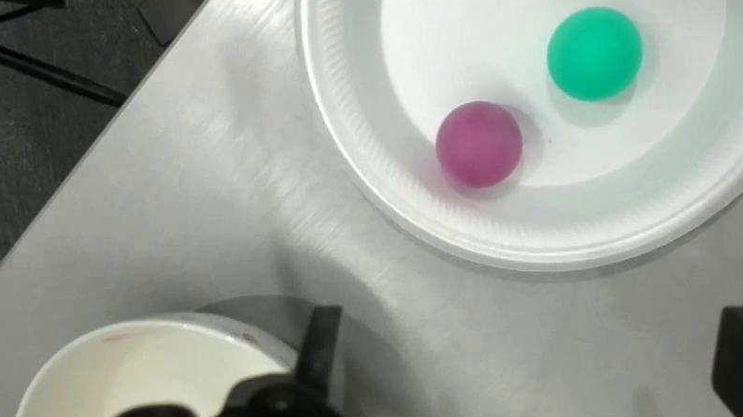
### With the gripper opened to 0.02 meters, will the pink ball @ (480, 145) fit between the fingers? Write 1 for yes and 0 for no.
0

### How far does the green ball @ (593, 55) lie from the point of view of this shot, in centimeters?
Around 29 centimeters

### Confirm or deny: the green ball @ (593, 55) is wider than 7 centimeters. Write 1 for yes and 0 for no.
0

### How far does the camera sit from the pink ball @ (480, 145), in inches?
Around 12 inches

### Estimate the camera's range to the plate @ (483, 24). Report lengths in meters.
Around 0.32 meters

